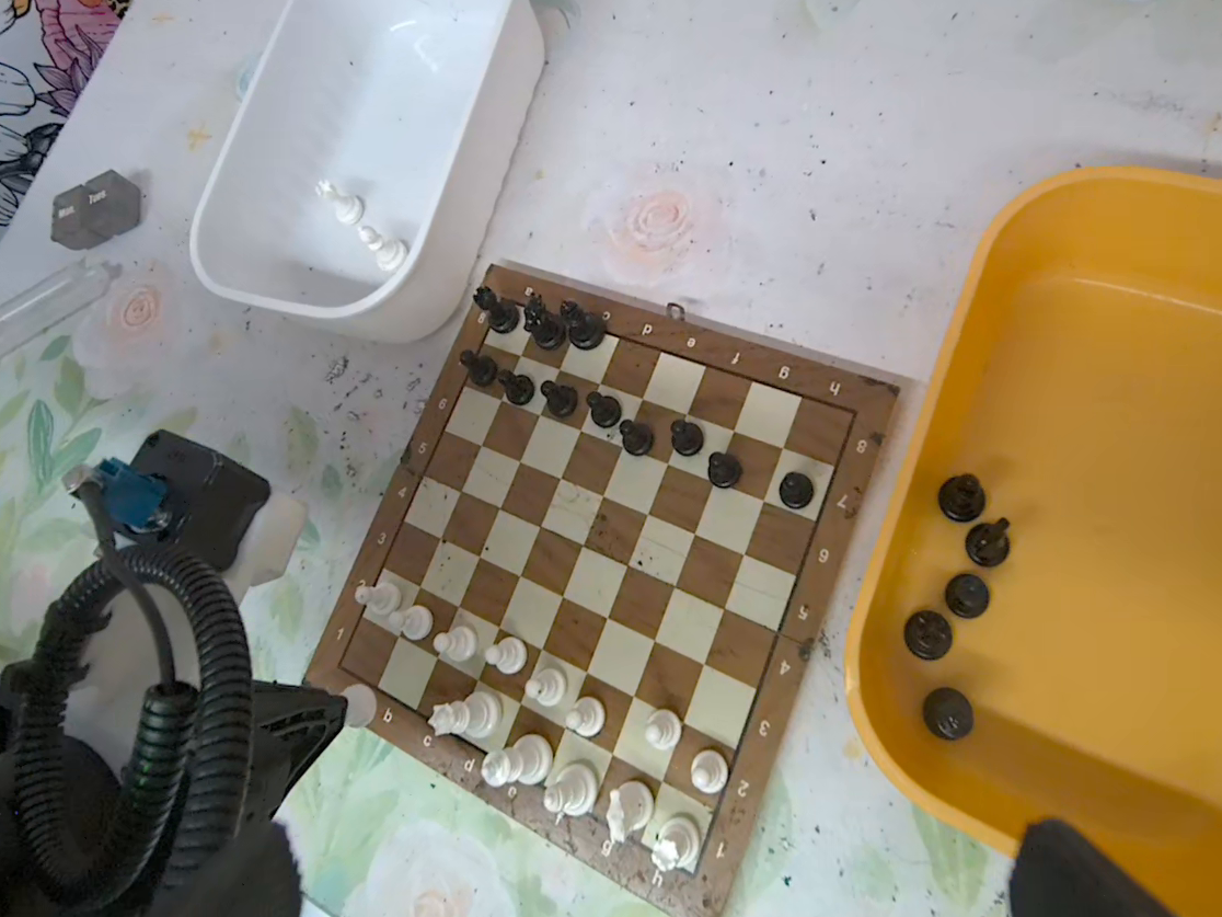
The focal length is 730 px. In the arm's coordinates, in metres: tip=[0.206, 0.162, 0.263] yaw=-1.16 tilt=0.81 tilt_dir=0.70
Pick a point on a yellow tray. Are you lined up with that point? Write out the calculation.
Yellow tray: at (1219, 224)
Going straight down, the gripper lands at: (811, 731)
Offset right in the picture ≈ 0.176 m
Offset up in the picture ≈ 0.182 m
Picture right, in the arm's axes = (cos(yaw), sin(yaw)) = (cos(-1.16), sin(-1.16)) = (0.399, -0.917)
Picture up, in the arm's axes = (-sin(yaw), cos(yaw)) = (0.917, 0.399)
Move = offset right × picture right + offset up × picture up = 0.176 × (0.399, -0.917) + 0.182 × (0.917, 0.399) = (0.237, -0.089) m
Target = tip + move = (0.206, 0.162) + (0.237, -0.089) = (0.443, 0.073) m
Length of the move = √(0.237² + (-0.089)²) = 0.253 m
Lined up (within 0.02 m)? 0.253 ≥ 0.02, so no
